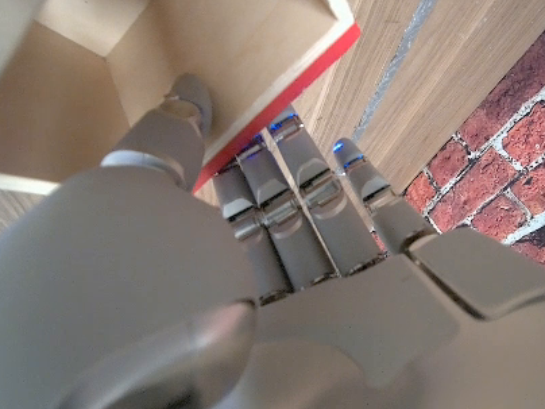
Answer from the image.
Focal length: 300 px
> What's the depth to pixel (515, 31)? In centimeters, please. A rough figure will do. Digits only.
32
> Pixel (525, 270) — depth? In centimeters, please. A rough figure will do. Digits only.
6
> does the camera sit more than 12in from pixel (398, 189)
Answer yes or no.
Yes.
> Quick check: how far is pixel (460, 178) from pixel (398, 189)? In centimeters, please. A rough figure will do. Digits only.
13
